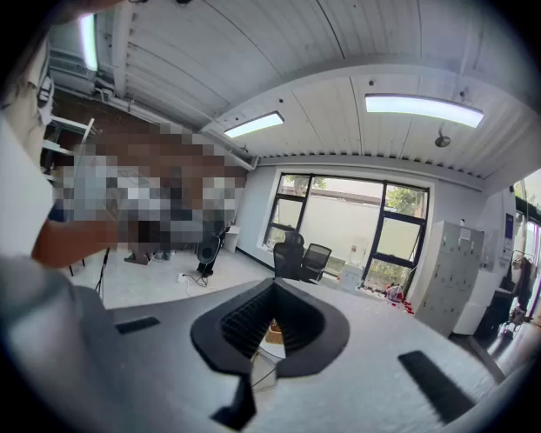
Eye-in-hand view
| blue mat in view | No |
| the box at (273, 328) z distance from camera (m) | 0.66 |
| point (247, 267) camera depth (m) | 2.96 |
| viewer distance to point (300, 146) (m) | 2.64 |
